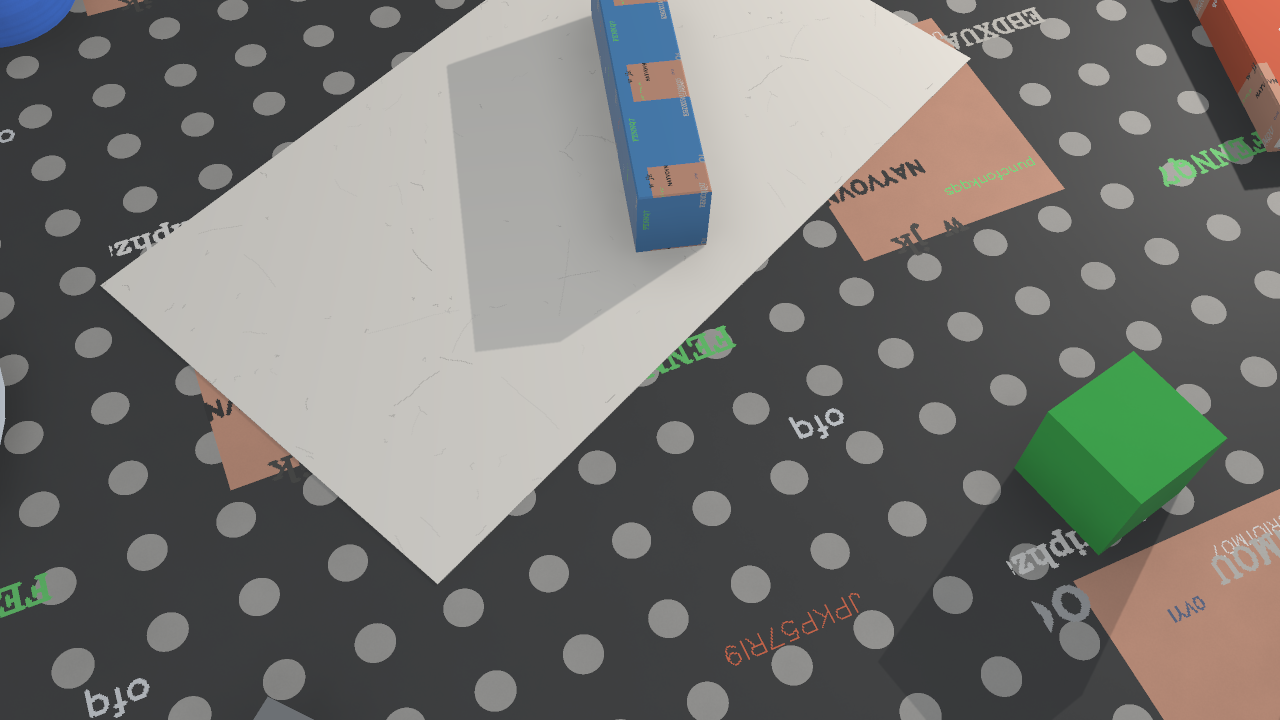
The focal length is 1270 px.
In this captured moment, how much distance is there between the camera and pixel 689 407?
62.6 centimetres

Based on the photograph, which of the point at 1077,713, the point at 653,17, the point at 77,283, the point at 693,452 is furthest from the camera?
the point at 653,17

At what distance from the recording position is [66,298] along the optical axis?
652 mm

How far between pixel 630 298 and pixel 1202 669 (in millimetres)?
320

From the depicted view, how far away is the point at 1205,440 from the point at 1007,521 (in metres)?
0.094

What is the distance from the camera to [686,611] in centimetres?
57.1

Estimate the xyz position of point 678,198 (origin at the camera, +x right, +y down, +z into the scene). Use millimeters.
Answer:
(19, -82, 640)

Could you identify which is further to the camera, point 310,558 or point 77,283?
point 77,283

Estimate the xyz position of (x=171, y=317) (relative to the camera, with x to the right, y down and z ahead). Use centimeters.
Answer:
(-23.9, -2.2, 64.7)

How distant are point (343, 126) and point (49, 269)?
0.173 meters

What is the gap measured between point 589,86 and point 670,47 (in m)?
0.066

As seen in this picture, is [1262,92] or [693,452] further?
[1262,92]

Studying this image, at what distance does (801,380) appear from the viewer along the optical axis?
2.085ft

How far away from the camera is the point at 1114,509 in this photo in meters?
0.560

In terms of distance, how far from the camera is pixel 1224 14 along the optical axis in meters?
0.749

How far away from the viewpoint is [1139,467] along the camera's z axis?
1.807 feet

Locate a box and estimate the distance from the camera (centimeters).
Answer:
(653, 124), 66.1 centimeters

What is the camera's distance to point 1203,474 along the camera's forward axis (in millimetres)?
612
